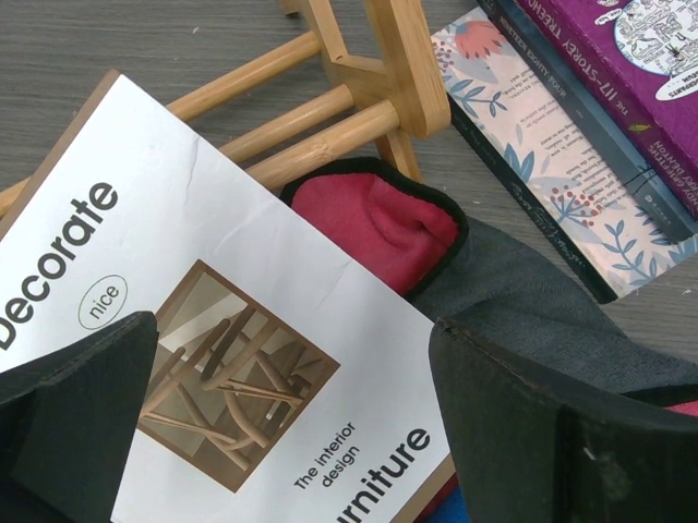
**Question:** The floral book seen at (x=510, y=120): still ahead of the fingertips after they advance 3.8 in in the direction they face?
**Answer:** yes

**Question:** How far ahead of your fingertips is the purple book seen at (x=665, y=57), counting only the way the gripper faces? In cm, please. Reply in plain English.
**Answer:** Along the gripper's pointing direction, the purple book seen at (x=665, y=57) lies ahead of the fingertips by 15.0 cm.

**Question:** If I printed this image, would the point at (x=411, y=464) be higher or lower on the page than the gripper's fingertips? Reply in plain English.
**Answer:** The point at (x=411, y=464) is lower in the image.

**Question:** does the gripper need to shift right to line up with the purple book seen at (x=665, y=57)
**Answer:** yes

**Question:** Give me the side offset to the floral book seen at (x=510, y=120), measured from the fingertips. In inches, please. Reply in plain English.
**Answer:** The off-center distance of the floral book seen at (x=510, y=120) from the gripper centerline is 5.2 in to the right.

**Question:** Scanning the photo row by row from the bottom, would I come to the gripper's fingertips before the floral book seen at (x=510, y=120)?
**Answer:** Yes.

